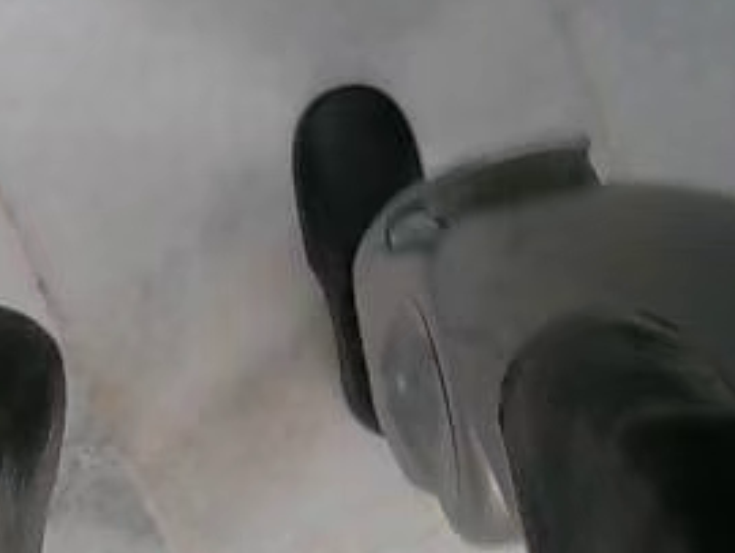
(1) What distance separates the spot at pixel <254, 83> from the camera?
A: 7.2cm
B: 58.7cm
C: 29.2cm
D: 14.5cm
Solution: B
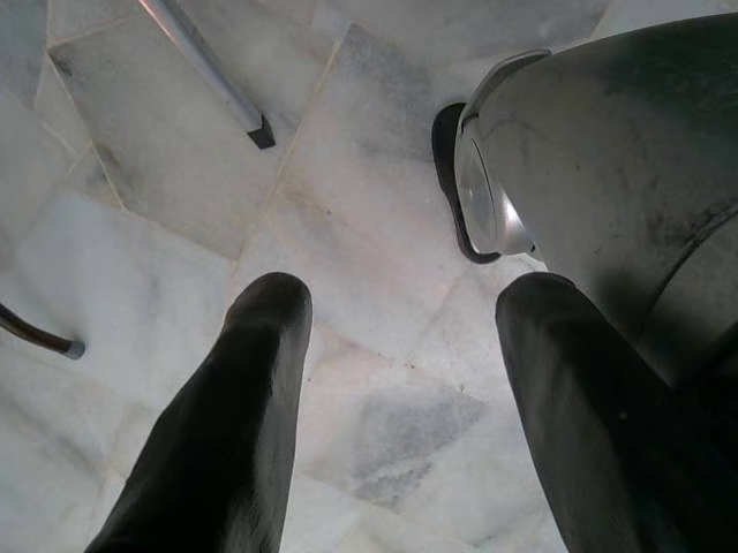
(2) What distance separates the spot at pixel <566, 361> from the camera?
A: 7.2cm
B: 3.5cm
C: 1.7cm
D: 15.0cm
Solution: A
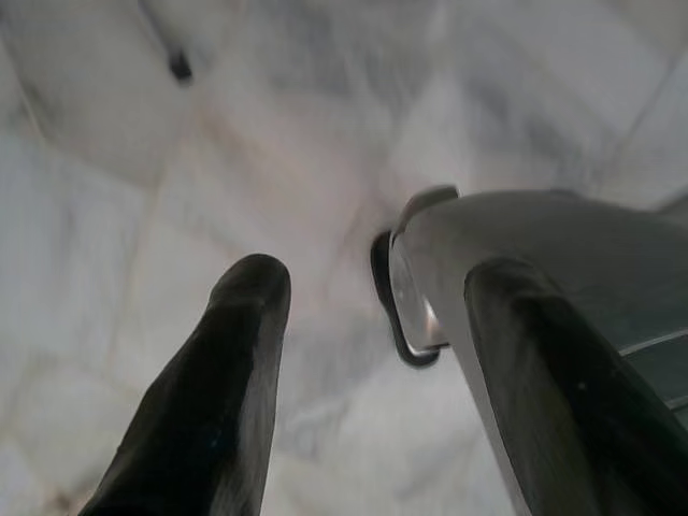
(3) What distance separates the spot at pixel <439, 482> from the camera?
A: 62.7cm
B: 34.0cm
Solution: A
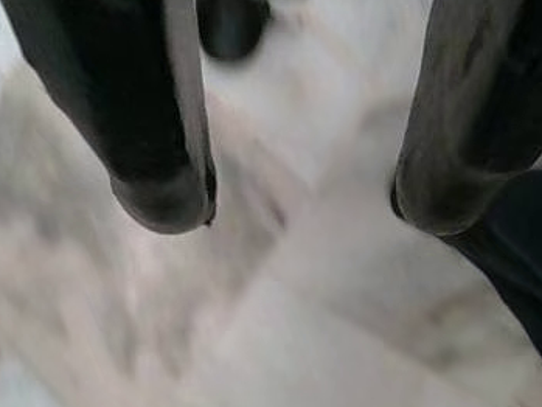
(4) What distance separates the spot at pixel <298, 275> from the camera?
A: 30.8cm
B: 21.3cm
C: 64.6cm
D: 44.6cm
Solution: C
